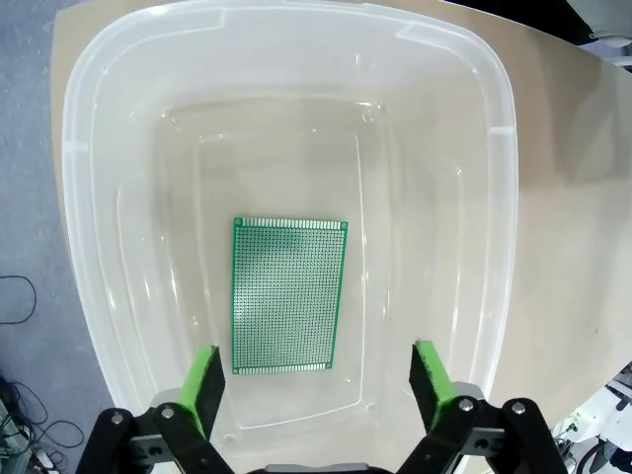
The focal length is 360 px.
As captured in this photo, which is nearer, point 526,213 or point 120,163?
point 120,163

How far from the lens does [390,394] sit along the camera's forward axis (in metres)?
0.303

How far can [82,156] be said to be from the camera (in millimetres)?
110

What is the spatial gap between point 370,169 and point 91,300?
198 millimetres

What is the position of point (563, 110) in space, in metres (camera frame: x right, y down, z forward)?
(0.272, -0.145, 0.307)

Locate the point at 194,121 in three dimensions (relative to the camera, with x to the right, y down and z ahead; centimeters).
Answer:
(-7.7, -7.5, 20.6)

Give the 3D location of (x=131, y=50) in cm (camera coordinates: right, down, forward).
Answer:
(-7.4, -7.6, 11.4)

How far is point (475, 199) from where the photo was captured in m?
0.192

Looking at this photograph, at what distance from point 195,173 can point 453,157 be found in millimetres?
162

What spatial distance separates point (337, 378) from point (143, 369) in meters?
0.157

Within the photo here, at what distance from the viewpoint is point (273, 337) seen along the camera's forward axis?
26.0 cm

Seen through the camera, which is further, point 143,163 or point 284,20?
point 143,163

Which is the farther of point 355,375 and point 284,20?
point 355,375

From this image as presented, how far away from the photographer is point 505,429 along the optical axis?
8.8cm

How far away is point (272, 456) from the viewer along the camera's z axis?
0.286m

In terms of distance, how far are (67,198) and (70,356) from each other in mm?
1277

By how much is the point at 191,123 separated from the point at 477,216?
0.183 metres

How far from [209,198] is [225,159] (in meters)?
0.028

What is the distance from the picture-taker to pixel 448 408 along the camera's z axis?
0.097 meters

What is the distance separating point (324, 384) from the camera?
28.4 centimetres

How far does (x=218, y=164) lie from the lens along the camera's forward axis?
0.221 metres

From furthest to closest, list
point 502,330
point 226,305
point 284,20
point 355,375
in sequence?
point 355,375, point 226,305, point 502,330, point 284,20

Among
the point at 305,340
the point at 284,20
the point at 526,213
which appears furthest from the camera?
the point at 526,213
